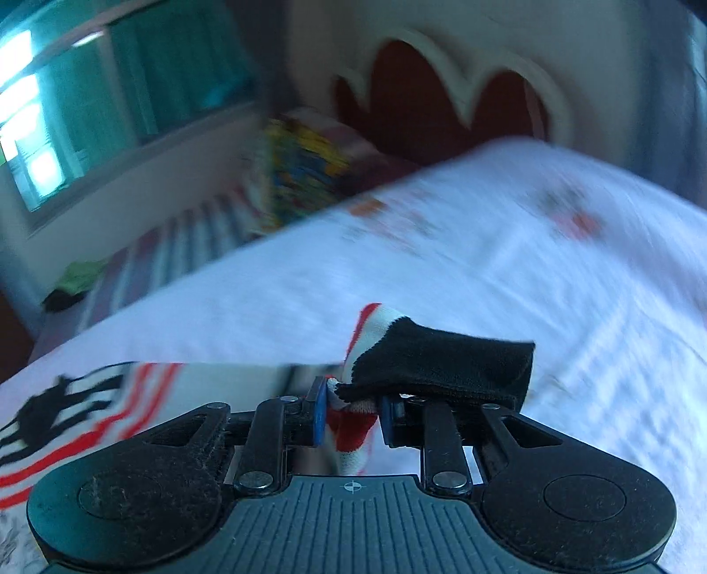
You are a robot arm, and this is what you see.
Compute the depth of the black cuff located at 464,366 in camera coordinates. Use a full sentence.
From the lens, the black cuff located at 464,366 is about 10.7 centimeters away.

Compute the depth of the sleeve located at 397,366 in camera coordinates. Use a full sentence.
From the lens, the sleeve located at 397,366 is about 11.1 centimeters away.

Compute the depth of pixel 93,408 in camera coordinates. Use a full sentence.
From the lens, pixel 93,408 is about 27.6 centimeters away.

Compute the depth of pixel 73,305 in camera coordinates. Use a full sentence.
From the lens, pixel 73,305 is about 115.2 centimeters away.

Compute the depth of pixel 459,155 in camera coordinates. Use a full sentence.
From the lens, pixel 459,155 is about 100.5 centimeters away.

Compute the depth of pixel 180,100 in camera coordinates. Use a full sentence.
From the lens, pixel 180,100 is about 139.2 centimeters away.

